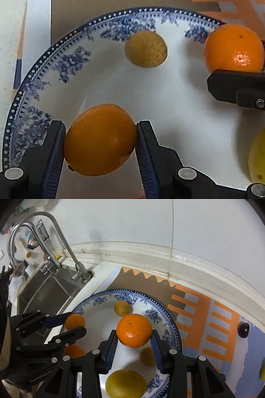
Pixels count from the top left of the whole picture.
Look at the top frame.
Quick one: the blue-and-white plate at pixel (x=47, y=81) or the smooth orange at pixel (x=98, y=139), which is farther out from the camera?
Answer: The blue-and-white plate
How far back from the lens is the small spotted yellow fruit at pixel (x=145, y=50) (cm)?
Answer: Approx. 16.0 cm
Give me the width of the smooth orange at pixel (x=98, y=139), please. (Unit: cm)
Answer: Approx. 3.7 cm
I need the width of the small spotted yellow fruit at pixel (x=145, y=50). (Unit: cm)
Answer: Approx. 2.8 cm
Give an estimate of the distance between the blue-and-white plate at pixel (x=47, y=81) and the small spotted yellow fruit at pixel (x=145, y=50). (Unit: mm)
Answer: Approx. 67 mm
